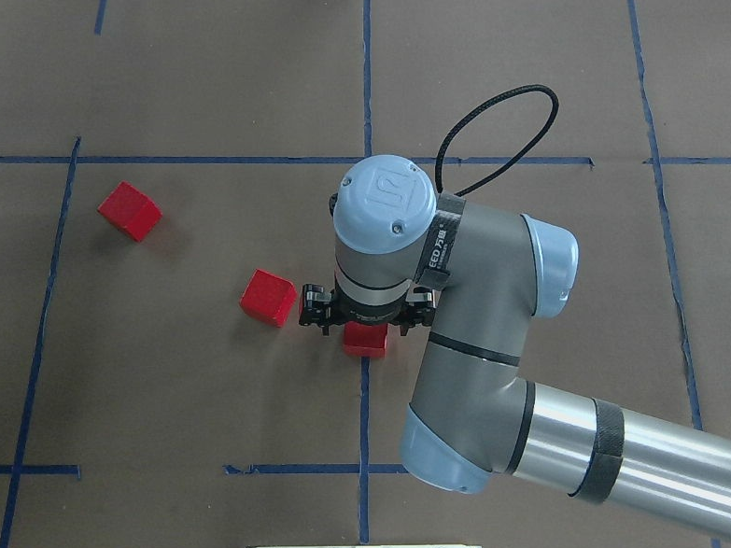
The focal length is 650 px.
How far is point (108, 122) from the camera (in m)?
0.91
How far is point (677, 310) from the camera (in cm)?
82.4
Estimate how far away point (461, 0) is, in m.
0.99
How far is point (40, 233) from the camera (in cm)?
85.4
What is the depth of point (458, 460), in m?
0.49
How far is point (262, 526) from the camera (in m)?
0.73
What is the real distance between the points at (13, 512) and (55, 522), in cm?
5.0
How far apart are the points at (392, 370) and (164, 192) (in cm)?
38.7
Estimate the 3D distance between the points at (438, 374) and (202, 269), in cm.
44.1
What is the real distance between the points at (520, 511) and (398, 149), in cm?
48.0
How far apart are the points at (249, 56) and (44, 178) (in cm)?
33.1
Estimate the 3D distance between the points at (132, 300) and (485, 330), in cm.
51.4
